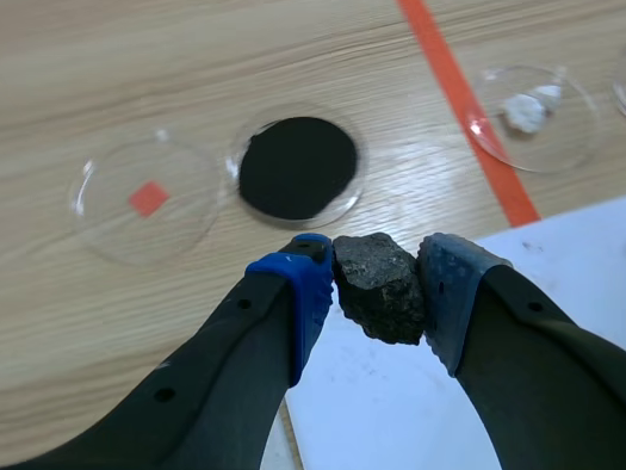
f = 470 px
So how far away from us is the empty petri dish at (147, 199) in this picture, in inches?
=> 12 inches
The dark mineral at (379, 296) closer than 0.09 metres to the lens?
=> No
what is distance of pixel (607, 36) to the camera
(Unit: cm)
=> 36 centimetres
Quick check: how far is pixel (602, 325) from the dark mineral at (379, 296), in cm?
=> 19 centimetres
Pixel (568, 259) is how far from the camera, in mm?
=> 276 millimetres
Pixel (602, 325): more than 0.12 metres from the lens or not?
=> Yes
